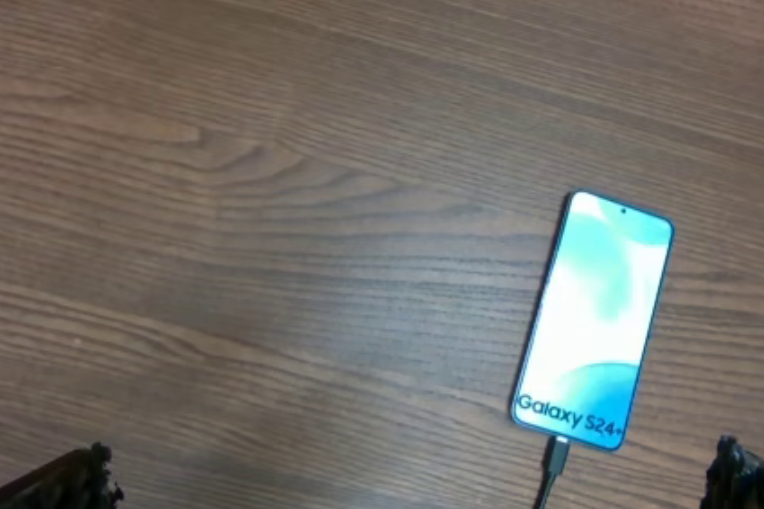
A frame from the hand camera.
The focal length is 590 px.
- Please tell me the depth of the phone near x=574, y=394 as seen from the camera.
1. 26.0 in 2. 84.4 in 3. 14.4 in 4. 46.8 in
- 3
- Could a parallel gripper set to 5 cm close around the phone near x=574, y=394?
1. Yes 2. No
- 2
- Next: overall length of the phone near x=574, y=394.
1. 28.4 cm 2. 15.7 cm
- 2
